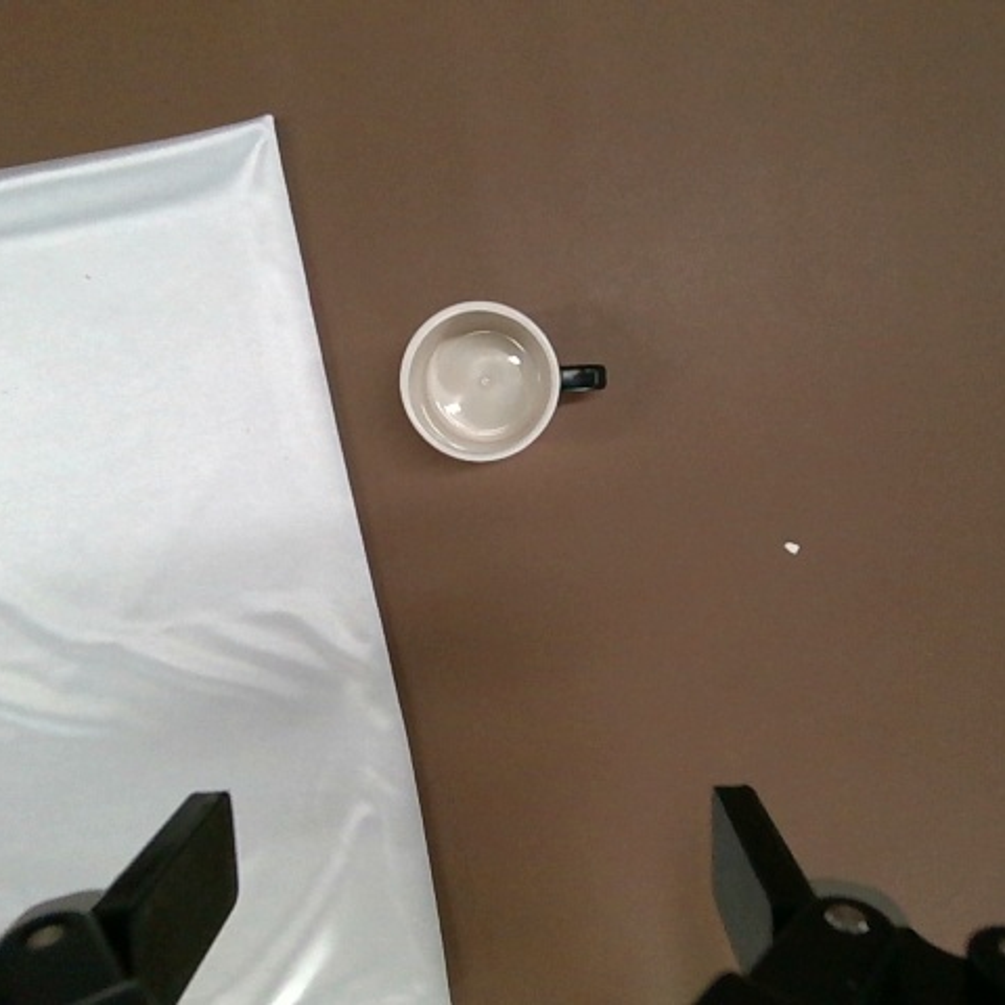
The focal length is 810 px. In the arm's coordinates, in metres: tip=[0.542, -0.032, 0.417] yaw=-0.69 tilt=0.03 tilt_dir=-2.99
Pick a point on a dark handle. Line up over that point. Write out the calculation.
Dark handle: at (591, 375)
Spot straight below the gripper: (517, 510)
Offset right in the picture ≈ 0.049 m
Offset up in the picture ≈ 0.092 m
Picture right, in the arm's axes = (cos(yaw), sin(yaw)) = (cos(-0.69), sin(-0.69)) = (0.771, -0.637)
Picture up, in the arm's axes = (-sin(yaw), cos(yaw)) = (0.637, 0.771)
Move = offset right × picture right + offset up × picture up = 0.049 × (0.771, -0.637) + 0.092 × (0.637, 0.771) = (0.096, 0.040) m
New position = tip + move = (0.542, -0.032) + (0.096, 0.040) = (0.638, 0.008) m
Length of the move = √(0.096² + 0.040²) = 0.104 m
Lined up before the move (within 0.02 m)? 0.104 ≥ 0.02, so no
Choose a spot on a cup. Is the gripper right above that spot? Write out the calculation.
Cup: at (484, 382)
Spot straight below the gripper: (517, 510)
Offset right in the picture ≈ -0.021 m
Offset up in the picture ≈ 0.090 m
Picture right, in the arm's axes = (cos(yaw), sin(yaw)) = (cos(-0.69), sin(-0.69)) = (0.771, -0.637)
Picture up, in the arm's axes = (-sin(yaw), cos(yaw)) = (0.637, 0.771)
Move = offset right × picture right + offset up × picture up = -0.021 × (0.771, -0.637) + 0.090 × (0.637, 0.771) = (0.041, 0.083) m
New position = tip + move = (0.542, -0.032) + (0.041, 0.083) = (0.583, 0.051) m
Length of the move = √(0.041² + 0.083²) = 0.093 m
Lined up (within 0.02 m)? 0.093 ≥ 0.02, so no
